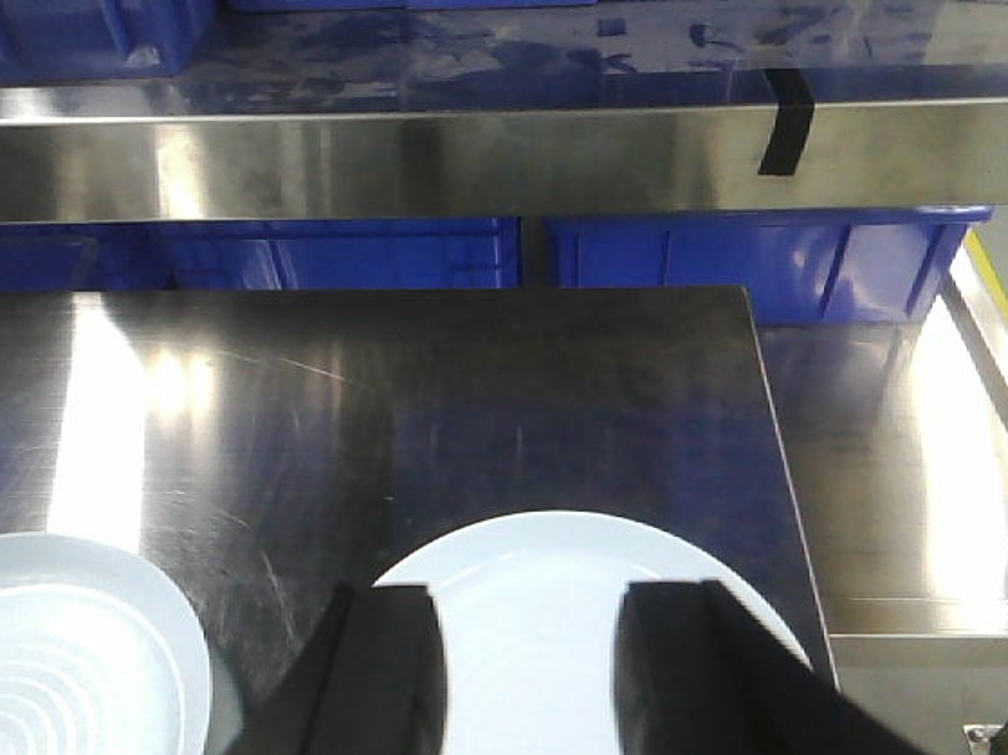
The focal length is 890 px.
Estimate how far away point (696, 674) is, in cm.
9.5
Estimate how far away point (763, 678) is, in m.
0.090
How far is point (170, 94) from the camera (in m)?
0.456
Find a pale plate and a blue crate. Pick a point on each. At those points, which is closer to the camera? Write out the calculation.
Pale plate: pixel (525, 586), depth ≈ 35.9 cm
Blue crate: pixel (810, 265), depth ≈ 100.8 cm
Compare the depths: 35.9 < 100.8
Closer: pale plate
